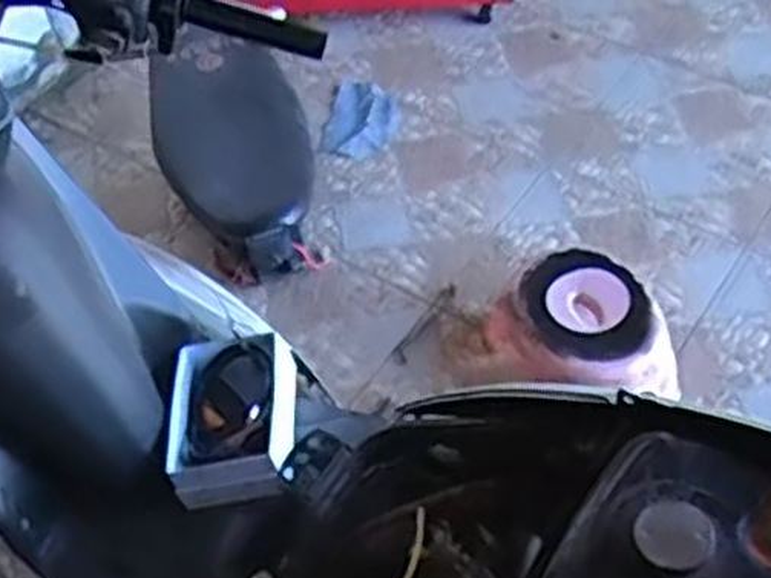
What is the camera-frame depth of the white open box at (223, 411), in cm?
136.0
